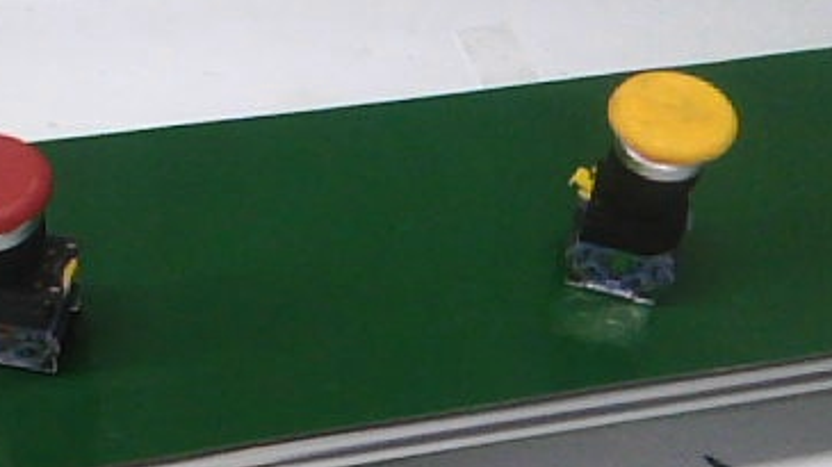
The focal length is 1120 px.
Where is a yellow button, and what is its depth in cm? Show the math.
Pixel: (675, 119)
Opposite edges: (609, 118), (737, 118)
Size in pixels = 737 - 609 = 128 px
True size ≈ 3.7 cm
Depth = focal length · true size / size in pixels = 1120 · 3.7 / 128 = 32.4 cm
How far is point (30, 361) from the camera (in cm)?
35.3
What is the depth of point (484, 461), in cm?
42.7
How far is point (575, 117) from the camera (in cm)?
44.3
